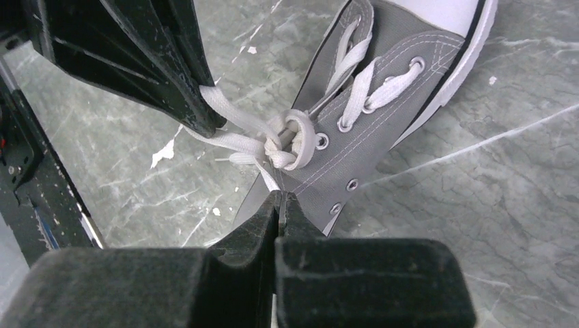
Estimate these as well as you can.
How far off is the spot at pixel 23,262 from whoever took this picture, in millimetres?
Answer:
Roughly 364 mm.
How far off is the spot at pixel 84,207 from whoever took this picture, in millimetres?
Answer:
Roughly 332 mm.
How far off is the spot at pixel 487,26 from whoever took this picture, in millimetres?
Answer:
Roughly 160 mm.
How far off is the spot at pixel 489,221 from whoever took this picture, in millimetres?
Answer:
Roughly 179 mm.
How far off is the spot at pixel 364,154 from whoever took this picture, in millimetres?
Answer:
Roughly 163 mm.
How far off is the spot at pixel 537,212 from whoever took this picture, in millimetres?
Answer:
Roughly 170 mm.
